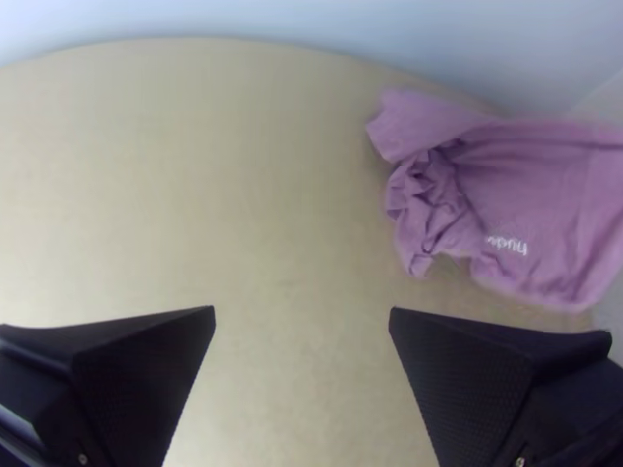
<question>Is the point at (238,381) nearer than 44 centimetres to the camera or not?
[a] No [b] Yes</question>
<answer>b</answer>
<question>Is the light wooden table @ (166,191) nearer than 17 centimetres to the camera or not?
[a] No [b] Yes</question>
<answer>a</answer>
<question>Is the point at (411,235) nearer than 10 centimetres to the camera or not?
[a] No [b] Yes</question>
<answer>a</answer>
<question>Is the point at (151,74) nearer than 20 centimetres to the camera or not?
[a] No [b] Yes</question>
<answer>a</answer>
